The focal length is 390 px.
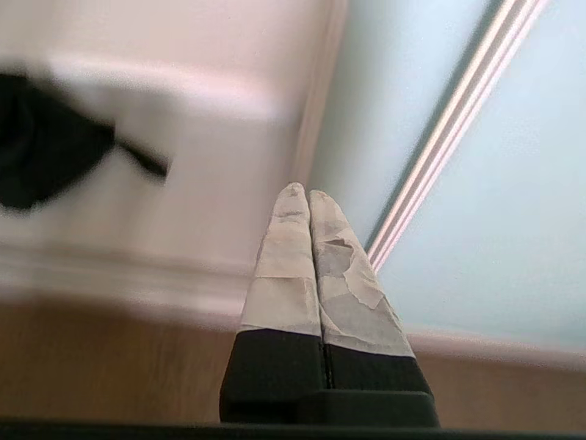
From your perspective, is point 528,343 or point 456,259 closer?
point 456,259

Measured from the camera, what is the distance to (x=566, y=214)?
0.568 metres

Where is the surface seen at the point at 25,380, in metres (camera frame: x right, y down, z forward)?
(-0.521, 0.313, 0.724)

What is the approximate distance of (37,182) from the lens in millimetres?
794

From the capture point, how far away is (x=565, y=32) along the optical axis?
37.5 centimetres

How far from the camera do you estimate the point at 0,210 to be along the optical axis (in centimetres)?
83.8

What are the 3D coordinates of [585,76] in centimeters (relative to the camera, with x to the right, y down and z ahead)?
(29.5, -14.5, 41.0)

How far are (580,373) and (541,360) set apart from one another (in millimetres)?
115

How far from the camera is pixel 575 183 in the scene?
52.5cm

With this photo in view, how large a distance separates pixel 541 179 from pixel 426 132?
0.177m

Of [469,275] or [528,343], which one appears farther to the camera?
[528,343]

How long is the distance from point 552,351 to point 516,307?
263 mm

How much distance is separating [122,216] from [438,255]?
2.219ft

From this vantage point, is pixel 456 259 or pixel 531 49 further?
pixel 456 259

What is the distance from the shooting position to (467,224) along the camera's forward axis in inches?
22.41

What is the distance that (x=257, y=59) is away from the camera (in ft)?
1.592

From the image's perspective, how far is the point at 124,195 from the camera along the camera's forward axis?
36.09 inches

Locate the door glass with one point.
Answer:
[548,214]
